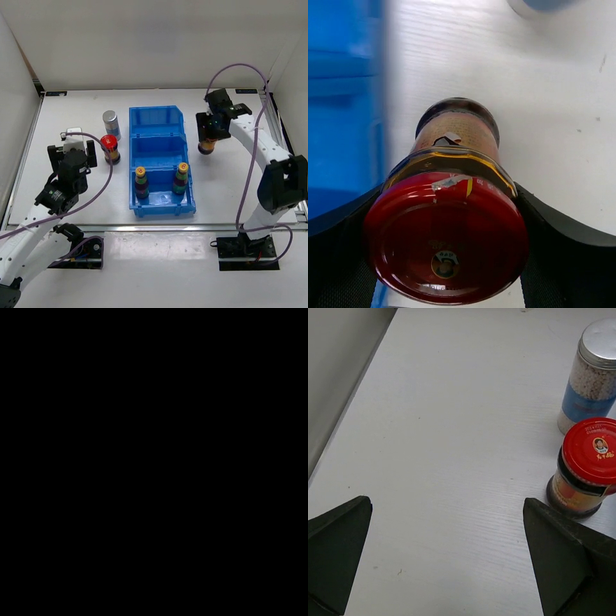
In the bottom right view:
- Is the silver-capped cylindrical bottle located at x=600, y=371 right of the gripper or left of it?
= right
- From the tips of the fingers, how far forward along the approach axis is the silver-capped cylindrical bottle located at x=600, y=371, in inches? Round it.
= 7
